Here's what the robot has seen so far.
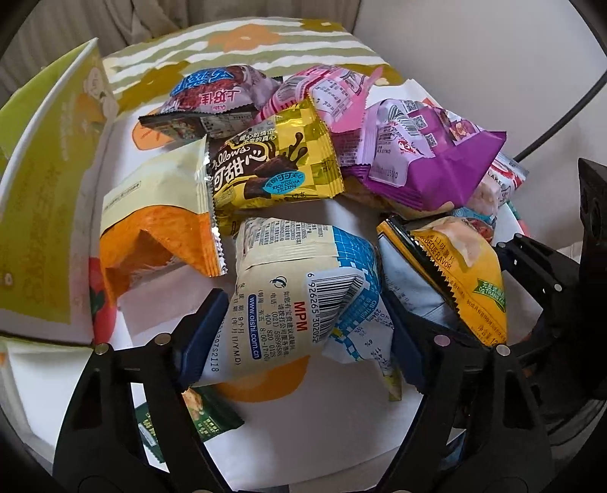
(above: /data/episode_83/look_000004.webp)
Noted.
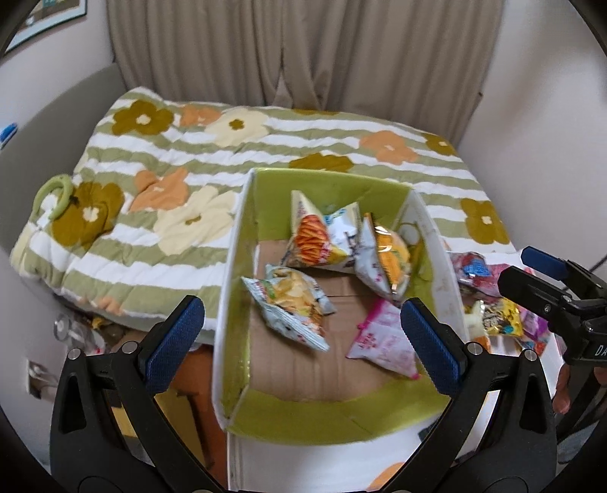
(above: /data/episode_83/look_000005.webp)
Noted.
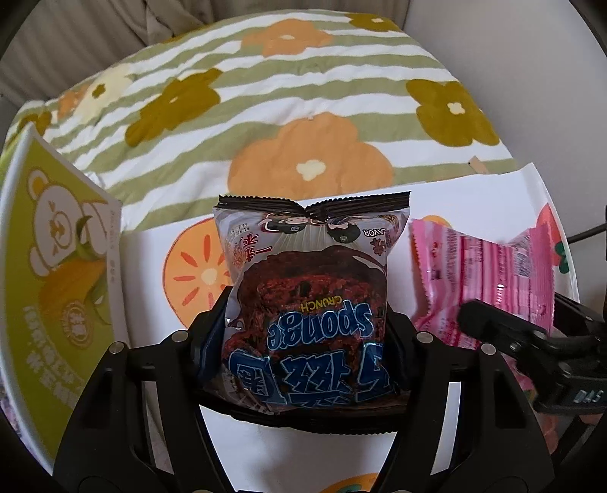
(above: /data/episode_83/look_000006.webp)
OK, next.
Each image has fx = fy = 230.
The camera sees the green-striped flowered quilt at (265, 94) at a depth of 48 cm.
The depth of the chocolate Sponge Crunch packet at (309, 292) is 8 cm.
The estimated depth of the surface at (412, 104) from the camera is 47 cm.
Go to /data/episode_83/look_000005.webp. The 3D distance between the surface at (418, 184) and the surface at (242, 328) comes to 91 cm.
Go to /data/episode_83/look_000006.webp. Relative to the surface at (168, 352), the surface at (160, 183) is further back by 33 cm.
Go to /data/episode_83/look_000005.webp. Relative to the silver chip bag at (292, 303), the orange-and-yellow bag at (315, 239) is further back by 6 cm.
